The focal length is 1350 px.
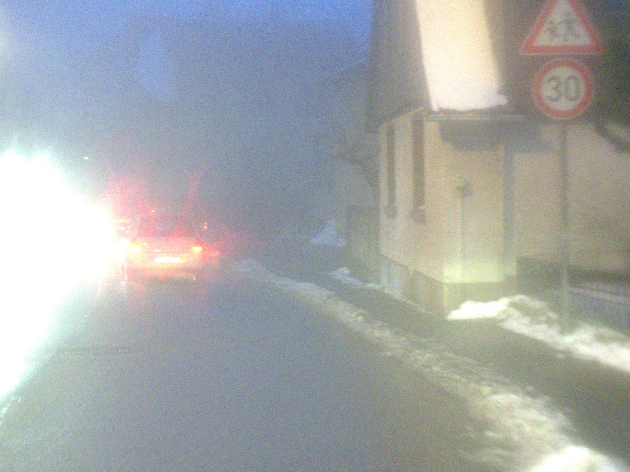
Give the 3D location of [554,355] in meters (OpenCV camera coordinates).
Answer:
(2.32, 1.15, 13.02)

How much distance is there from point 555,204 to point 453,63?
7.02 feet

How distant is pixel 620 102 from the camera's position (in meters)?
13.0

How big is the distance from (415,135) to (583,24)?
23.1ft

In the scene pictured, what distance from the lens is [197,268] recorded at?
88.0ft

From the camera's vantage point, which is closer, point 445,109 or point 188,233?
point 445,109

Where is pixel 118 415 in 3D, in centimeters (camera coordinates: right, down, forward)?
(-147, 133, 1007)

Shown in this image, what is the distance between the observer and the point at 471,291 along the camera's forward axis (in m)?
16.4

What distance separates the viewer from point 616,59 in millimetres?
12967

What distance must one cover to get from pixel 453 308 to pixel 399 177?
21.5 feet

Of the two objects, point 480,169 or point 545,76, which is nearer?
point 545,76

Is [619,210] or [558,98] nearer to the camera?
[558,98]

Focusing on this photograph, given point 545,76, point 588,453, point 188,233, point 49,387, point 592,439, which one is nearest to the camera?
point 588,453

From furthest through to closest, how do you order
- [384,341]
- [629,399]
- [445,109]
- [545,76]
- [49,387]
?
[445,109], [384,341], [545,76], [49,387], [629,399]

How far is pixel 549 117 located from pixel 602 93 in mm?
550

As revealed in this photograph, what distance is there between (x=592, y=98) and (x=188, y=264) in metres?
14.9

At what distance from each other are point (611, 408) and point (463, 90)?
7429 mm

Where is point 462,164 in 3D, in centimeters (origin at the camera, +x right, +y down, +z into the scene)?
(180, -87, 1638)

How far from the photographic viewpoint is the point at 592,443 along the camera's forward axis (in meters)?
8.10

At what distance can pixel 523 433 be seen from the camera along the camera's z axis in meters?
8.77

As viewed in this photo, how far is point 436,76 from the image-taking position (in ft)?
54.0

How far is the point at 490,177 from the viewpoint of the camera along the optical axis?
53.9 feet

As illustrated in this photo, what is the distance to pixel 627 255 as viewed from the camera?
1652 centimetres
